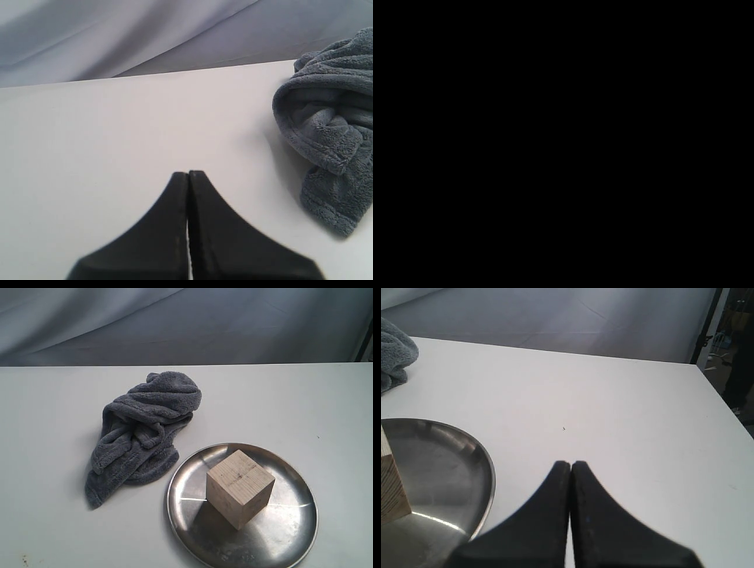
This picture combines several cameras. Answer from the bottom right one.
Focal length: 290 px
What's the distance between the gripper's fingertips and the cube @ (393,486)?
21.5 cm

